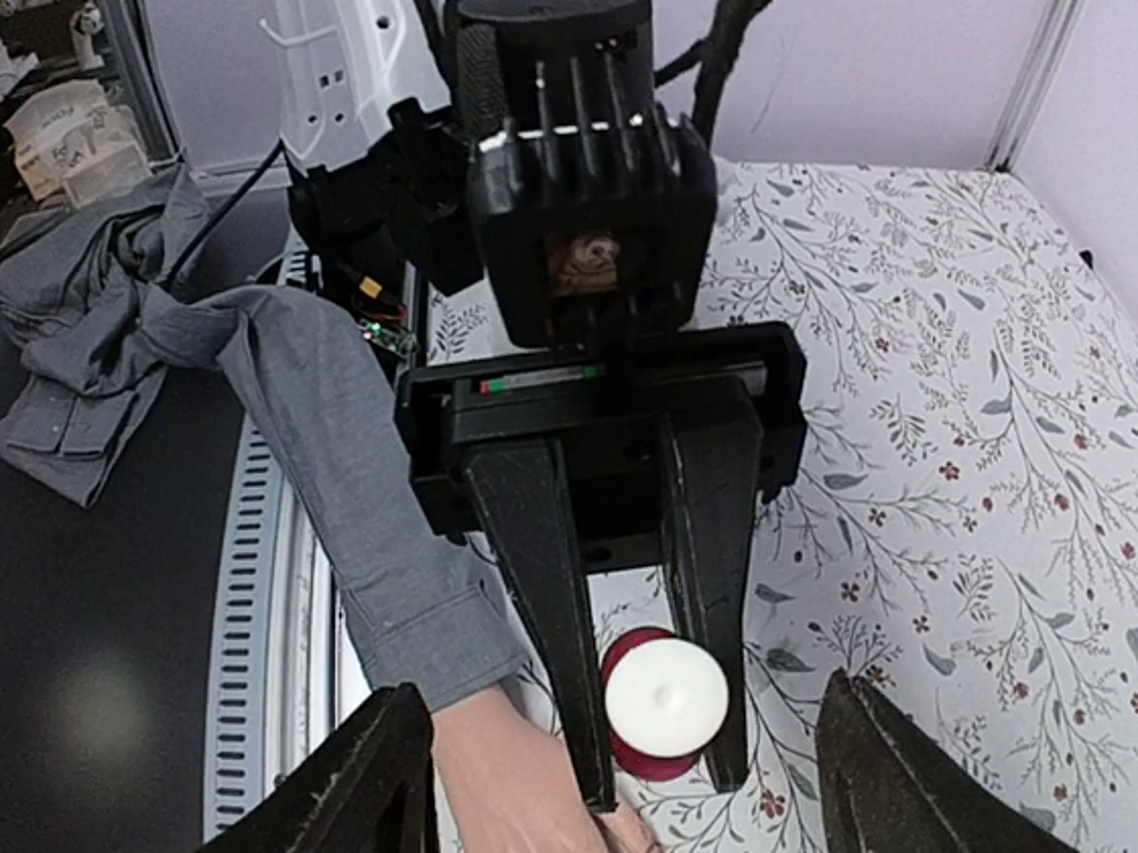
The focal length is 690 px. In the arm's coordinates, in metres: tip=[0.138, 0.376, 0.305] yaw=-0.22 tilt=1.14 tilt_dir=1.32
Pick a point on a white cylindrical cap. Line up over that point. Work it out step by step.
White cylindrical cap: at (669, 689)
Spot straight below the gripper: (610, 746)
Offset right in the picture: about 0.010 m
Offset up in the picture: about 0.009 m
Picture right, in the arm's axes = (cos(yaw), sin(yaw)) = (cos(-0.22), sin(-0.22)) = (0.976, -0.218)
Picture up, in the arm's axes = (-sin(yaw), cos(yaw)) = (0.218, 0.976)
Move = offset right * picture right + offset up * picture up = 0.010 * (0.976, -0.218) + 0.009 * (0.218, 0.976) = (0.012, 0.007) m
Goal = tip + move = (0.138, 0.376) + (0.012, 0.007) = (0.150, 0.383) m
Distance to move = sqrt(0.012^2 + 0.007^2) = 0.014 m
Already lined up (within 0.02 m)? 0.014 < 0.02, so yes
